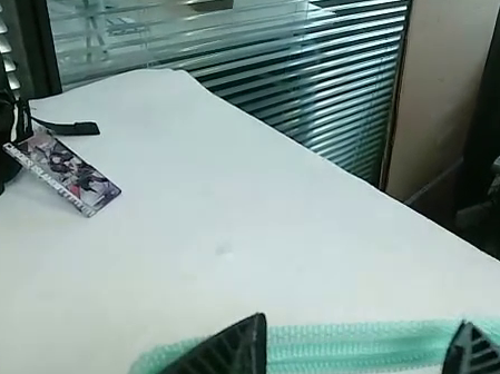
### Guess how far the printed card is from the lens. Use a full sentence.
The camera's distance to the printed card comes out to 46.8 centimeters.

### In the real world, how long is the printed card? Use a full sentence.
The longest measurement of the printed card is around 9.5 centimeters.

